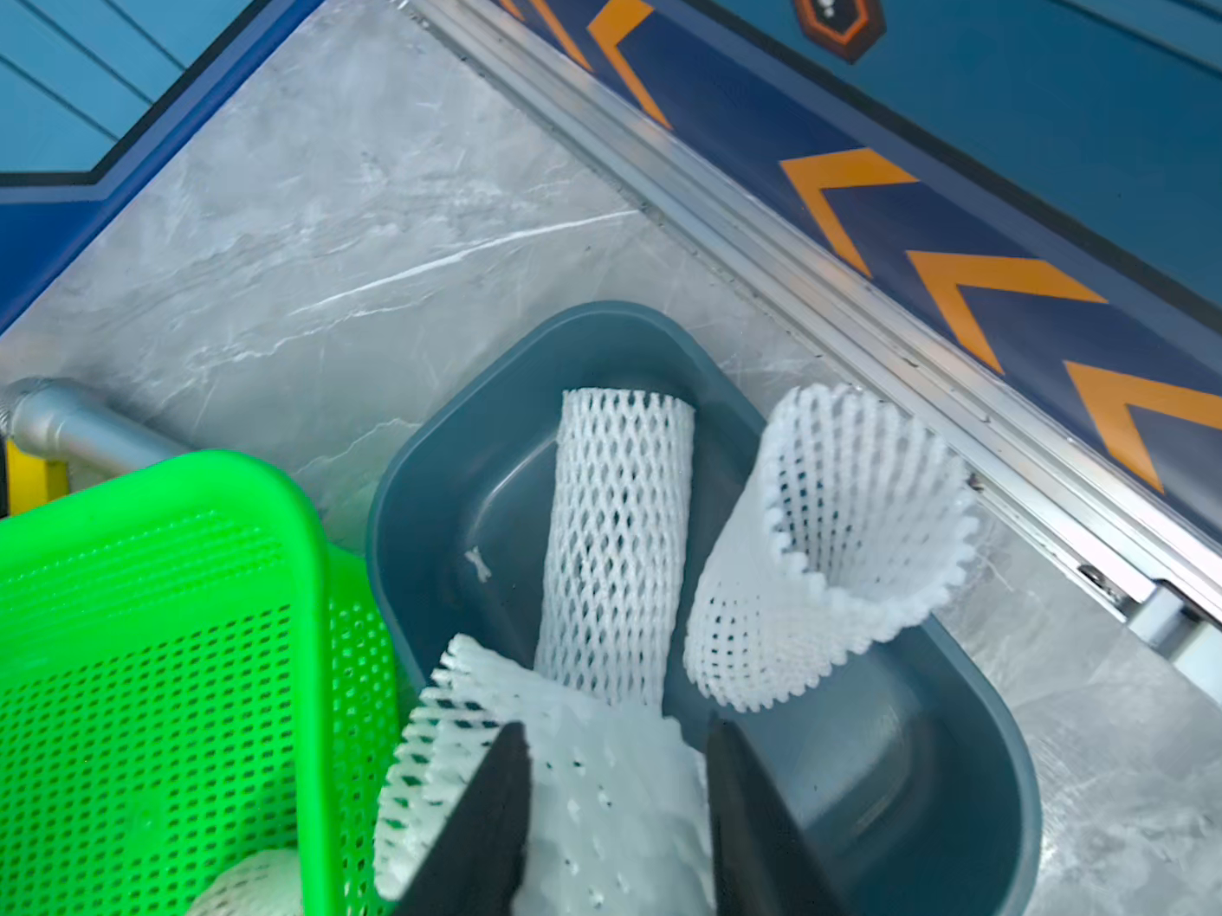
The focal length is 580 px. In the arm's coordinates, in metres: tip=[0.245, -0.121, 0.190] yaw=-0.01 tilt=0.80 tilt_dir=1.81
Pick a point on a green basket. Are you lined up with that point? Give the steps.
Green basket: pixel (103, 688)
Spot straight below the gripper: (710, 678)
Gap right in the picture ~ -0.358 m
Gap up in the picture ~ -0.021 m
Picture right, in the arm's axes = (cos(yaw), sin(yaw)) = (cos(-0.01), sin(-0.01)) = (1.000, -0.010)
Picture up, in the arm's axes = (-sin(yaw), cos(yaw)) = (0.010, 1.000)
Move = gap right * picture right + gap up * picture up = -0.358 * (1.000, -0.010) + (-0.021) * (0.010, 1.000) = (-0.358, -0.017) m
Goal = tip + move = (0.245, -0.121) + (-0.358, -0.017) = (-0.113, -0.138) m
Distance to move = sqrt((-0.358)**2 + (-0.017)**2) = 0.358 m
Lined up (within 0.02 m)? 0.358 >= 0.02, so no
